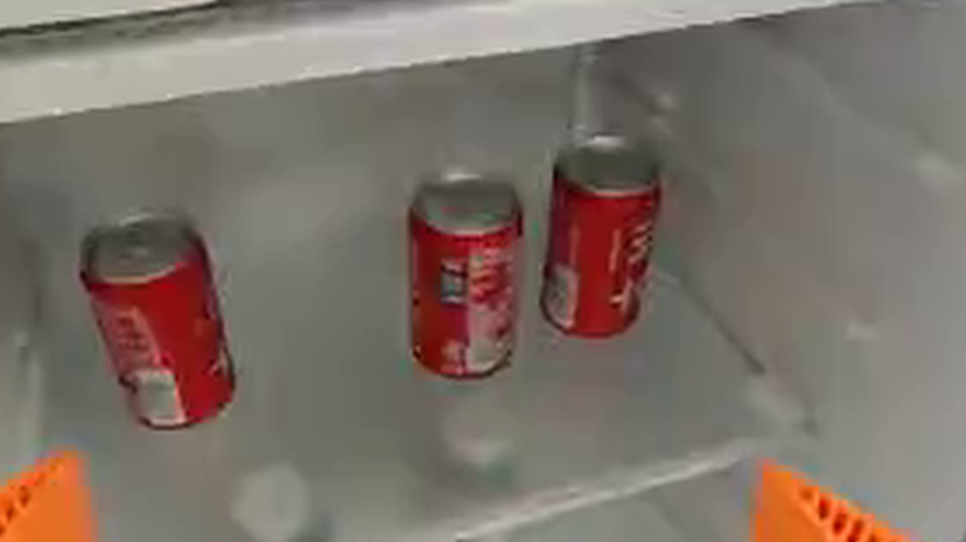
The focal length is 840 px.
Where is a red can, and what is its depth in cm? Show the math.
Pixel: (145, 264)
Endpoints: (131, 218), (189, 423)
Span in pixels = √((189 − 131)² + (423 − 218)²) = 213 px
Real span ≈ 10.5 cm
Depth = focal length × real span ÷ span in pixels = 840 × 10.5 ÷ 213 = 41.4 cm
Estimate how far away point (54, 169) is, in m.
0.499
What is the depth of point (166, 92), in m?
0.225
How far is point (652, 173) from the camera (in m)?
0.429
